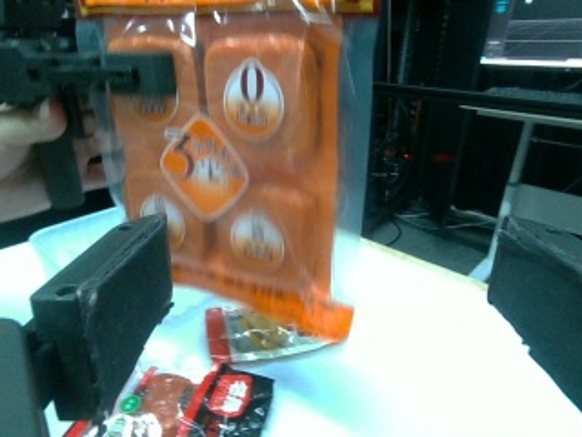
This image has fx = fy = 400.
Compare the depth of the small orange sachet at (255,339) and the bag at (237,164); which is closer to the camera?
bag
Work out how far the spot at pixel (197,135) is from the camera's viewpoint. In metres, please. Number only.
0.225
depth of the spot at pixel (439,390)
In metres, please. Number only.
0.375
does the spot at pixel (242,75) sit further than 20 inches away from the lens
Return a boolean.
False
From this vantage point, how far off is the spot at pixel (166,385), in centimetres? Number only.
34.5
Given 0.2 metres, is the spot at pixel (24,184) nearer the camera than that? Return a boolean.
False
